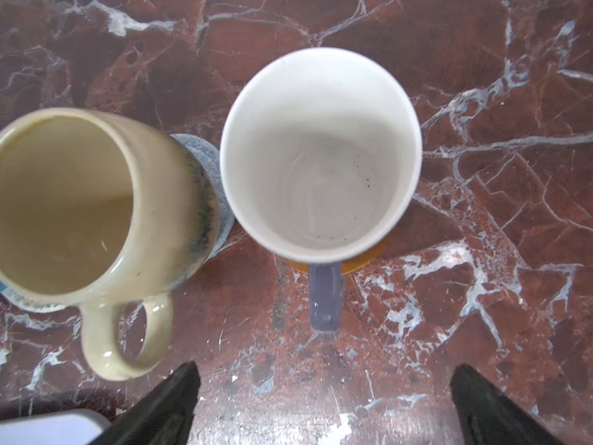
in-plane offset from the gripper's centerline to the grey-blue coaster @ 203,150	Left 9.3 cm; up 4.6 cm
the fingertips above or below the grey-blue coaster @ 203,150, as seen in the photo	Below
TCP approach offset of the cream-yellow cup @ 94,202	9.9 cm
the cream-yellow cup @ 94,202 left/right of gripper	Left
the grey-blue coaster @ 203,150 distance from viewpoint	21.0 cm
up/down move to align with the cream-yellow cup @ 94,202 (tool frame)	Up 2.6 cm
